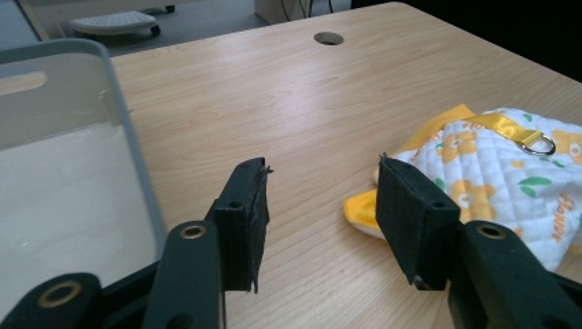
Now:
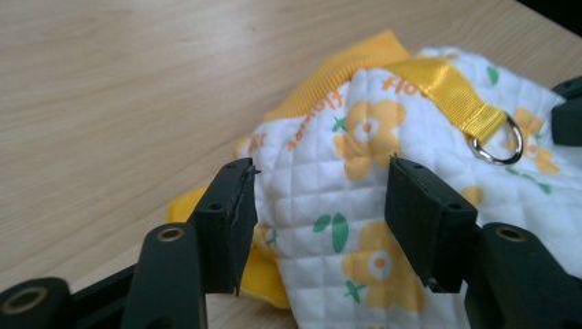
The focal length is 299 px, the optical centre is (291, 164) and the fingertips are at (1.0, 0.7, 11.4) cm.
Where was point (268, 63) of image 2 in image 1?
[381, 123]
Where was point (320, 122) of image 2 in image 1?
[428, 146]
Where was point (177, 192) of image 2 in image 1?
[339, 195]
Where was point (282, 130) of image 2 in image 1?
[407, 156]
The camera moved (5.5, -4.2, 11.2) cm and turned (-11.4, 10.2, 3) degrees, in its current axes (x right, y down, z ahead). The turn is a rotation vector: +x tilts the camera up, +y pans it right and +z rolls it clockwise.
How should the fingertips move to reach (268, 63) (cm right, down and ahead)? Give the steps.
Match in image 1: (381, 123)
Lens distortion: small
Corrected for the turn = (381, 123) rotated by (11.4, -10.2, -3) degrees = (324, 59)
Shift in x = 324 - 268 = 56 px
Pixels from centre = 324 - 291 = 33 px
Depth = (focal length × move right - pixels from centre × move ahead) / shift = (299 × 5.5 - 33 × 11.2) / 56 = (1644.5 - 369.6) / 56 = 1274.9 / 56 = 22.8 cm
Right of the camera = (x - centre x) × depth / focal length = (268 - 291) × 22.8 / 299 = -1.8 cm
Down from the camera = (y - centre y) × depth / focal length = (63 - 164) × 22.8 / 299 = -7.7 cm
Offset = (right, down, depth) - fingertips = (-1.8, -7.7, 22.8) - (1.0, 0.7, 11.4) = (-2.8, -8.4, 11.4) cm
Would the fingertips close on that exact spot? no
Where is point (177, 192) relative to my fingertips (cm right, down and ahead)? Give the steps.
Match in image 1: (339, 195)
Lens distortion: small
Corrected for the turn = (339, 195) rotated by (11.4, -10.2, -3) degrees = (285, 134)
Shift in x = 285 - 177 = 108 px
Pixels from centre = 285 - 291 = -6 px
Depth = (focal length × move right - pixels from centre × move ahead) / shift = (299 × 5.5 - (-6) × 11.2) / 108 = (1644.5 - (-67.2)) / 108 = 1711.7 / 108 = 15.8 cm
Right of the camera = (x - centre x) × depth / focal length = (177 - 291) × 15.8 / 299 = -6.0 cm
Down from the camera = (y - centre y) × depth / focal length = (192 - 164) × 15.8 / 299 = 1.5 cm
Offset = (right, down, depth) - fingertips = (-6.0, 1.5, 15.8) - (1.0, 0.7, 11.4) = (-7.0, 0.8, 4.4) cm
Would the fingertips close on that exact spot? no
